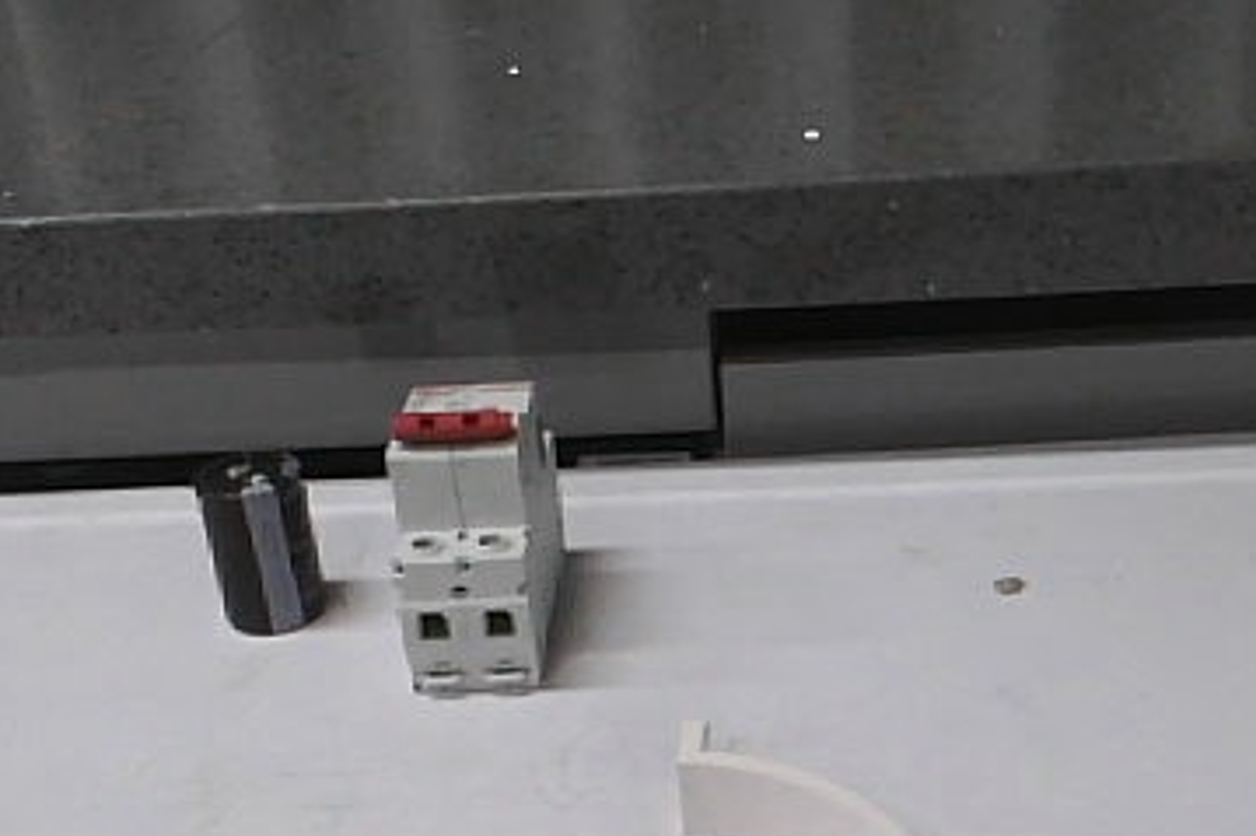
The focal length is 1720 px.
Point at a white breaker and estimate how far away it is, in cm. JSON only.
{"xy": [470, 452], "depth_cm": 44.7}
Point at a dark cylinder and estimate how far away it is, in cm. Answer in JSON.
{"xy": [253, 491], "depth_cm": 48.3}
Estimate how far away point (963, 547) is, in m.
0.52
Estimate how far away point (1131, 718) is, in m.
0.44
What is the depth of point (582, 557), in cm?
52.9
